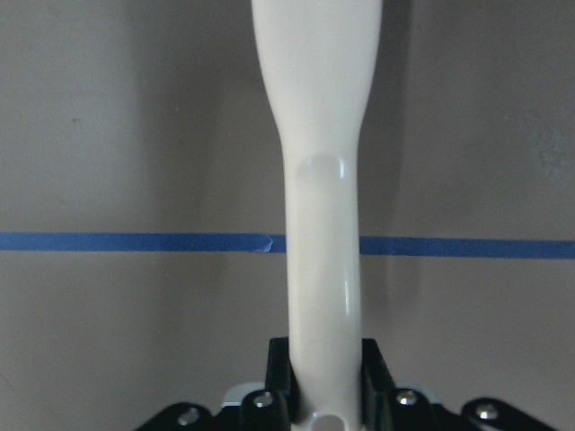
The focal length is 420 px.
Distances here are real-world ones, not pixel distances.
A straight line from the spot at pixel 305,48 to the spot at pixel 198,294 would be 14.2 cm long.
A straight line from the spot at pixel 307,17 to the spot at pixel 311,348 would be 9.6 cm long.
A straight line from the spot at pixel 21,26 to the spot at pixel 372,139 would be 15.6 cm long.
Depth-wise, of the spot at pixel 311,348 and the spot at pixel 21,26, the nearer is the spot at pixel 311,348.
